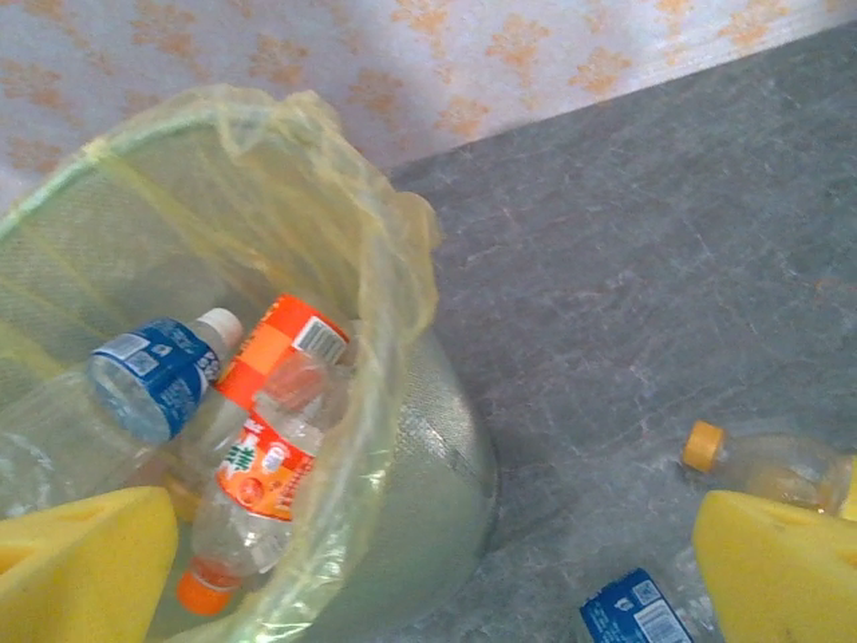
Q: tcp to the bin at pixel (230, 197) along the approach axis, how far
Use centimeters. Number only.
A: 22.2
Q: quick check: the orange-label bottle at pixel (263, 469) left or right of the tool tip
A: left
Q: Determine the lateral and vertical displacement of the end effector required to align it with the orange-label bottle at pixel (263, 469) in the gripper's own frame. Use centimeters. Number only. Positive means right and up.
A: [-9.1, -12.1]
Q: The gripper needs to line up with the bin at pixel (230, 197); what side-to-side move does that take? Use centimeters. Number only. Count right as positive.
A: -11.3
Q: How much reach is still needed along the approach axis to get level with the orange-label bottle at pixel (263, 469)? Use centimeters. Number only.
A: 14.5
